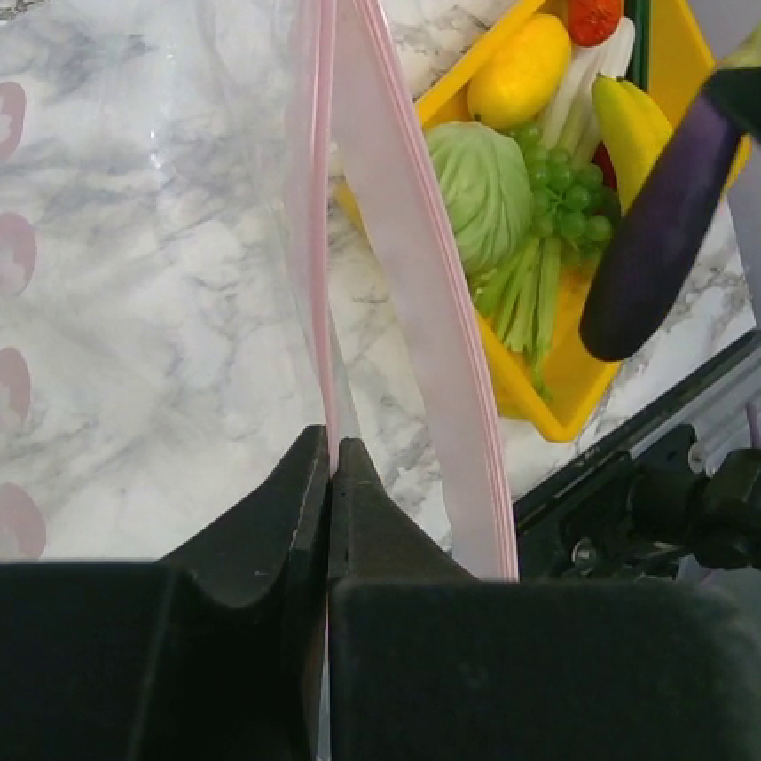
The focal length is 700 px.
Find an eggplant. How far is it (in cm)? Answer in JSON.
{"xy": [651, 251], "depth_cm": 39.7}
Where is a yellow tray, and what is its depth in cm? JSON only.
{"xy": [577, 376], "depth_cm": 52.5}
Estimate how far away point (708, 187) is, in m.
0.37
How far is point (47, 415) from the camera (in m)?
0.36
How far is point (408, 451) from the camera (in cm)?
49.1
